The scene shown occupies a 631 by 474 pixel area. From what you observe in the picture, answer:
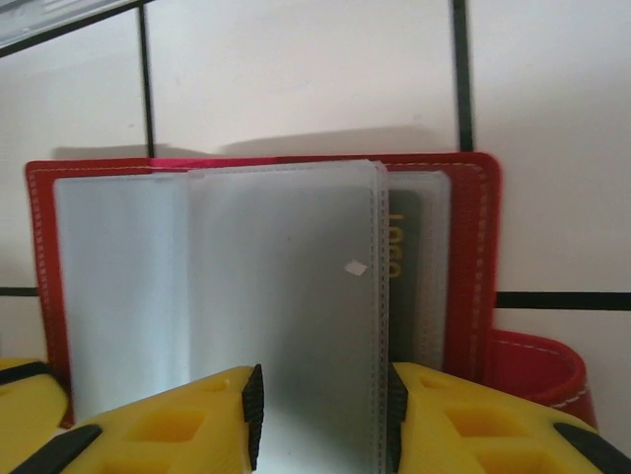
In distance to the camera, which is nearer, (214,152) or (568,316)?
(568,316)

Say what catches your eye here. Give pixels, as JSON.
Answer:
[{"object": "clear sleeve leaf", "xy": [285, 287]}]

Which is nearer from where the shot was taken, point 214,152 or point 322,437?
point 322,437

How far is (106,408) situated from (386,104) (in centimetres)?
13.6

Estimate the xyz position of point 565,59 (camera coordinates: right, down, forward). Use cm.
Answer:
(5.5, -4.0, 8.5)

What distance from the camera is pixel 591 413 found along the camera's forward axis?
8.5 cm

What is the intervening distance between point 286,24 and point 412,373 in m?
0.098

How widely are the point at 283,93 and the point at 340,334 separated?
6.9 centimetres

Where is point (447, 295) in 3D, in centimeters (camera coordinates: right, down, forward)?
(3.1, 1.3, 9.2)

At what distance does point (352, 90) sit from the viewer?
10.4 cm

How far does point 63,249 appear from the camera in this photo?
139 millimetres

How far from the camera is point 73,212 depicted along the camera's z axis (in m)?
0.135

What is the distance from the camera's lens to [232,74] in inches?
4.64

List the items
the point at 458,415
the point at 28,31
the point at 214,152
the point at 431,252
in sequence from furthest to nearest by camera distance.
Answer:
the point at 28,31, the point at 214,152, the point at 431,252, the point at 458,415

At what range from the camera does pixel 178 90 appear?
0.126 metres

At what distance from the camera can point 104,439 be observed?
6.0 cm

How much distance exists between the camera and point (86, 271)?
135 millimetres

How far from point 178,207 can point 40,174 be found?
0.219ft
